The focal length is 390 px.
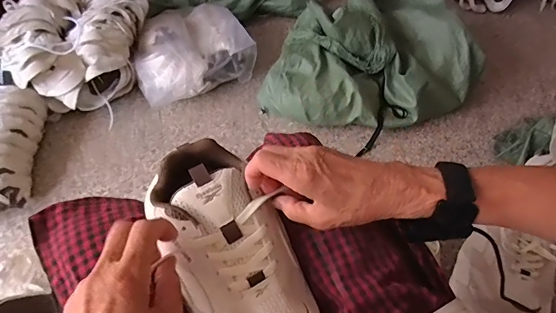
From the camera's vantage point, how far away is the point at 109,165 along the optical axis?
110.8cm

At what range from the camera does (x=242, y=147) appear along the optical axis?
3.628 ft

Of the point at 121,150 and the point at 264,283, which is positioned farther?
the point at 121,150

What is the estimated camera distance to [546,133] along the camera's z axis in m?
0.915

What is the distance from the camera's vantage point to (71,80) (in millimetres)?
1140

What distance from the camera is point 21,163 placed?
3.431ft

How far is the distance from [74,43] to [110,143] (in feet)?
0.952

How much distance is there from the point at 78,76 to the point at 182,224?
3.061 feet

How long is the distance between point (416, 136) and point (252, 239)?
2.696ft

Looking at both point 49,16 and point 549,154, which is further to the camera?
point 49,16

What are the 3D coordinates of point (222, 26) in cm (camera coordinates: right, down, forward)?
(-17.4, -42.3, 127.4)

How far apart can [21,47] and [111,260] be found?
1030 millimetres

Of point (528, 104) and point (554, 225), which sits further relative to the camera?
point (528, 104)

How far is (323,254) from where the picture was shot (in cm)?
39.6

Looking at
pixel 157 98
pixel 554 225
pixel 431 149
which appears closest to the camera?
pixel 554 225

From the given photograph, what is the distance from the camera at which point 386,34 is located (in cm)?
103.7

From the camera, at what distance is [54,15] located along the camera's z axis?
3.878 ft

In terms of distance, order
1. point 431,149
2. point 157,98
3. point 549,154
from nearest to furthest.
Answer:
point 549,154 < point 431,149 < point 157,98

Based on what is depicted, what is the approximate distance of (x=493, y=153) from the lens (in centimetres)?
102.4

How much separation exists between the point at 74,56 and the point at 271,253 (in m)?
1.010

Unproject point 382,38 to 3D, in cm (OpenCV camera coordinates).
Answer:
(28.8, -32.4, 102.4)

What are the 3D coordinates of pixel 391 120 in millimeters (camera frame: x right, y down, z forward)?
(322, -102, 1060)

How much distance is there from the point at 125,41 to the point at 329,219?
104.8cm
